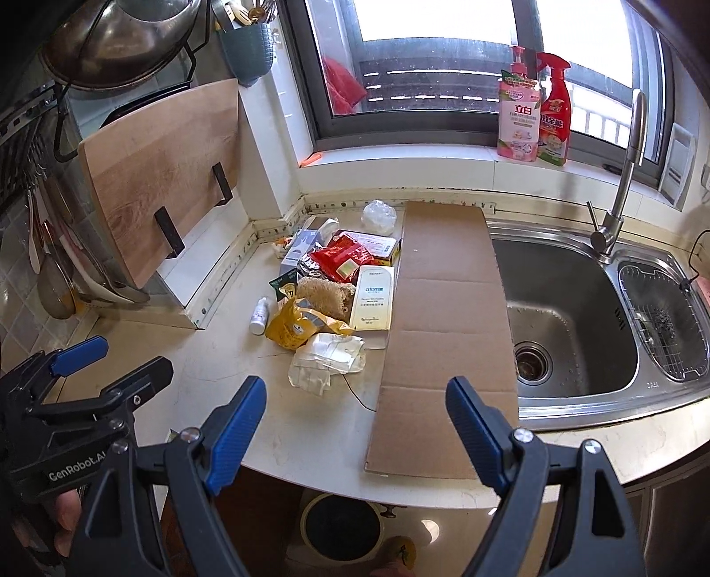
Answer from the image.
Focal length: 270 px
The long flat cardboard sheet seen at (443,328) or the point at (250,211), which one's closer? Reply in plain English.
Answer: Checking the point at (250,211) against the long flat cardboard sheet seen at (443,328), the one with less depth is the long flat cardboard sheet seen at (443,328).
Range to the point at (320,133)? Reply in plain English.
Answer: The point at (320,133) is at a depth of 61.3 cm.
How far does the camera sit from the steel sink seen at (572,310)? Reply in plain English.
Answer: The distance between the camera and the steel sink seen at (572,310) comes out to 48.2 cm.
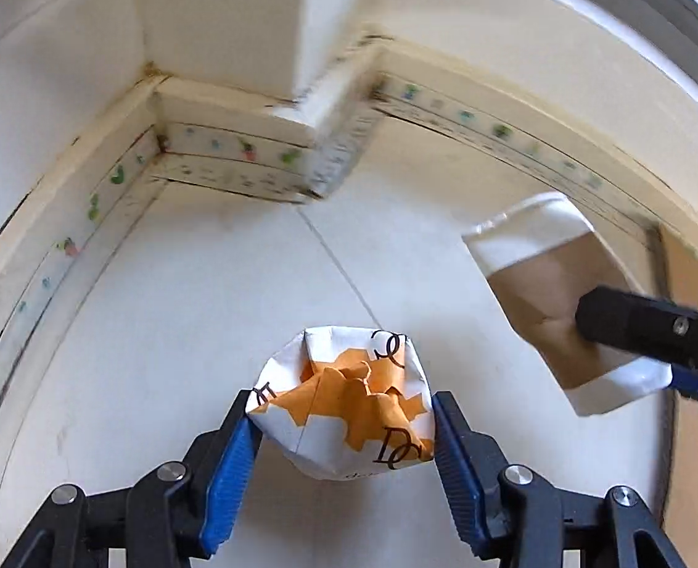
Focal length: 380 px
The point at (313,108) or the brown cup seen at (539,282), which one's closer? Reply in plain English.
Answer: Checking the brown cup seen at (539,282) against the point at (313,108), the one with less depth is the brown cup seen at (539,282).
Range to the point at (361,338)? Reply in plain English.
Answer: The point at (361,338) is at a depth of 11.7 cm.
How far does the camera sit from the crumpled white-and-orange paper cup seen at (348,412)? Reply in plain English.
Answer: The distance between the camera and the crumpled white-and-orange paper cup seen at (348,412) comes out to 9.8 cm.
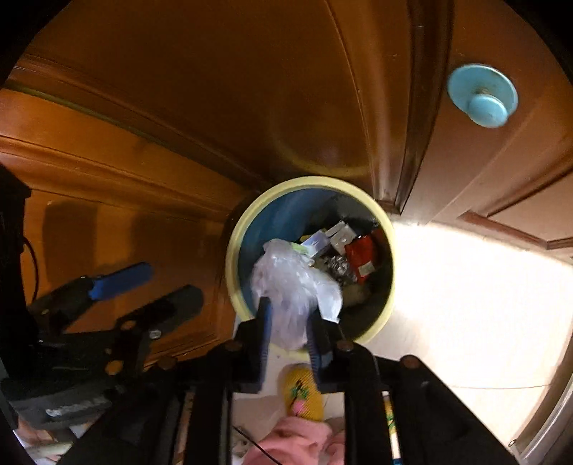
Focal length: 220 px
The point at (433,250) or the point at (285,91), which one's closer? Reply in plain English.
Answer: Checking the point at (285,91) against the point at (433,250), the one with less depth is the point at (285,91).
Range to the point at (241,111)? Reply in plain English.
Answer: The point at (241,111) is at a depth of 16.1 cm.
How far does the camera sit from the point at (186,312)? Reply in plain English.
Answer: The distance between the camera and the point at (186,312) comes out to 10.9 cm.
